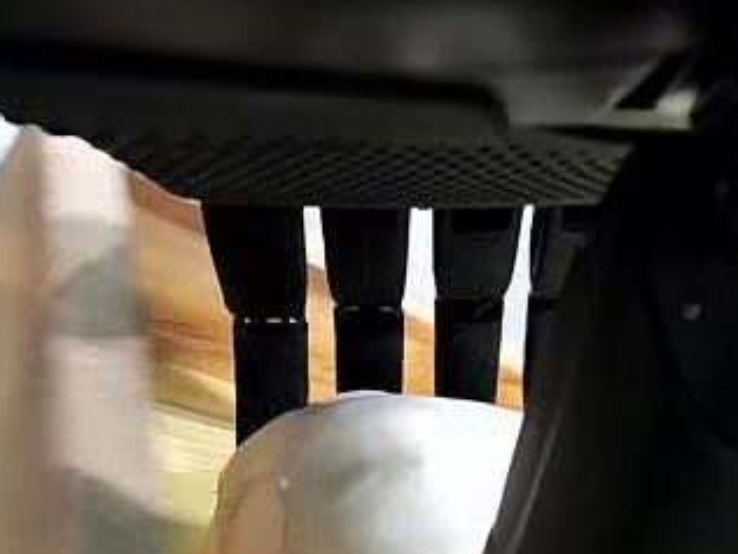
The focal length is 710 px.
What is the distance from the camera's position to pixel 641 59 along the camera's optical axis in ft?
0.17

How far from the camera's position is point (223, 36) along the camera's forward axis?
5.3cm

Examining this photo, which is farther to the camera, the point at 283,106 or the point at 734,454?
the point at 283,106

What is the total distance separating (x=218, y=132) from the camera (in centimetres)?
7.0

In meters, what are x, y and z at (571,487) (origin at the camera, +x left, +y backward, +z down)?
(-0.015, -0.051, 0.016)

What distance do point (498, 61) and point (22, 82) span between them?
0.04m

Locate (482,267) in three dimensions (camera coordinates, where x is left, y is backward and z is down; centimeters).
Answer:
(-2.2, -13.8, -0.2)

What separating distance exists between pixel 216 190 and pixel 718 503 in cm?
6.7

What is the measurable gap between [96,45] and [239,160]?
0.084 feet

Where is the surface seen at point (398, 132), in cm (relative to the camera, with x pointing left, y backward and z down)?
(-0.3, -6.7, -1.3)

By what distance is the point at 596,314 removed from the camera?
50mm

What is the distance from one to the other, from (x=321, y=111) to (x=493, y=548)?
0.145ft

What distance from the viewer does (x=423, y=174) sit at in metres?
0.08

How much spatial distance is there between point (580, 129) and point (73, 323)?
0.263 feet

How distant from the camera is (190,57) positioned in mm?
55

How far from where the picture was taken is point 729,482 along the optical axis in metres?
0.04

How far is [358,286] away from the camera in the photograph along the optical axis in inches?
5.75

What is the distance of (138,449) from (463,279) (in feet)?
0.23

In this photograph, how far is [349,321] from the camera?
15.2cm
